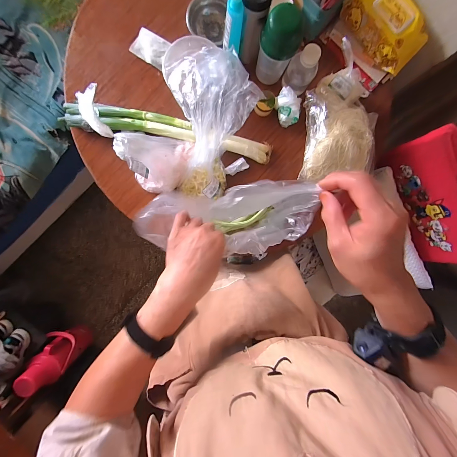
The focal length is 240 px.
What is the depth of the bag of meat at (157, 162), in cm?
56.8
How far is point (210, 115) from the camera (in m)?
0.485
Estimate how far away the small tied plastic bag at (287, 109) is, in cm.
61.7
